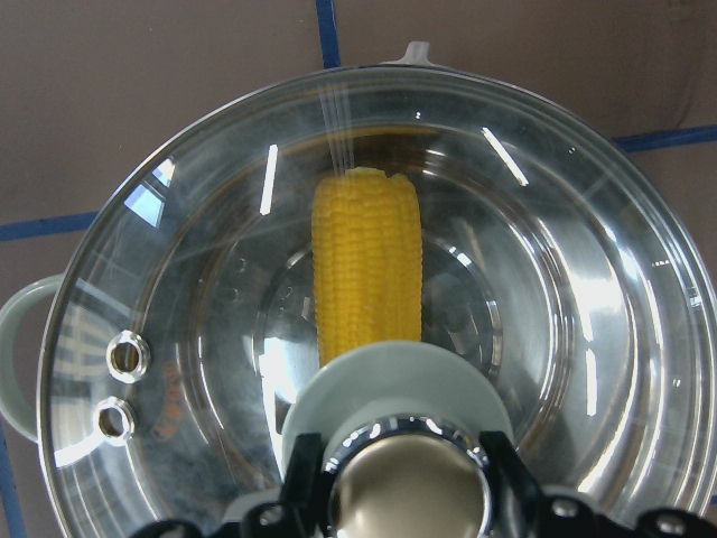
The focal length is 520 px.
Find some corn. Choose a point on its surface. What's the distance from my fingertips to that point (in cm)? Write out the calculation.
Where the fingertips would meet: at (400, 460), depth: about 16.0 cm
Corn: at (364, 219), depth: about 22.4 cm
Ahead = object depth - fingertip depth = 22.4 - 16.0 = 6.4 cm
Right of the fingertips: about -1.1 cm
Down from the fingertips: about -8.0 cm
Total distance = sqrt(ahead^2 + right^2 + down^2) = sqrt(6.4^2 + (-1.1)^2 + (-8.0)^2) = 10.3 cm
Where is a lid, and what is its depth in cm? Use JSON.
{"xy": [566, 285], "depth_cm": 25.2}
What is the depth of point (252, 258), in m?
0.242
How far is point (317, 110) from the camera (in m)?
0.190
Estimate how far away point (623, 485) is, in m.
0.214
